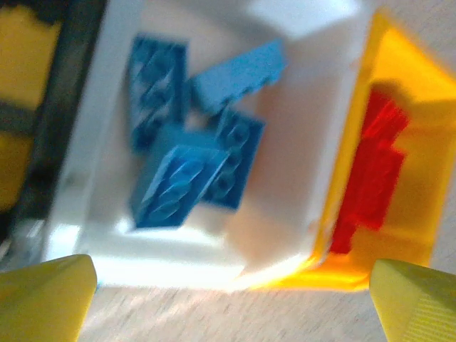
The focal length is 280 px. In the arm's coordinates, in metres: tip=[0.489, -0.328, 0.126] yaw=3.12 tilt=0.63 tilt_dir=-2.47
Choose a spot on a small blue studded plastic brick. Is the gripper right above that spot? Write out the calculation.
Small blue studded plastic brick: at (184, 160)
Spot straight below the gripper: (169, 221)
Offset right in the image ~ 0.006 m
Offset up in the image ~ 0.035 m
Image right, in the arm's axes = (cos(yaw), sin(yaw)) = (cos(3.12), sin(3.12)) = (-1.000, 0.022)
Image up, in the arm's axes = (-sin(yaw), cos(yaw)) = (-0.022, -1.000)
Move = offset right * image right + offset up * image up = 0.006 * (-1.000, 0.022) + 0.035 * (-0.022, -1.000) = (-0.007, -0.035) m
New position = tip + move = (0.489, -0.328) + (-0.007, -0.035) = (0.482, -0.363) m
Distance to move = sqrt((-0.007)**2 + (-0.035)**2) = 0.036 m
Lined up (within 0.02 m)? 0.036 >= 0.02, so no
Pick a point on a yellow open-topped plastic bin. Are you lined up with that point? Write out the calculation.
Yellow open-topped plastic bin: at (396, 68)
Spot straight below the gripper: (169, 221)
Offset right in the image ~ 0.144 m
Offset up in the image ~ 0.095 m
Image right, in the arm's axes = (cos(yaw), sin(yaw)) = (cos(3.12), sin(3.12)) = (-1.000, 0.022)
Image up, in the arm's axes = (-sin(yaw), cos(yaw)) = (-0.022, -1.000)
Move = offset right * image right + offset up * image up = 0.144 * (-1.000, 0.022) + 0.095 * (-0.022, -1.000) = (-0.146, -0.092) m
New position = tip + move = (0.489, -0.328) + (-0.146, -0.092) = (0.343, -0.420) m
Distance to move = sqrt((-0.146)**2 + (-0.092)**2) = 0.173 m
Lined up (within 0.02 m)? 0.173 >= 0.02, so no
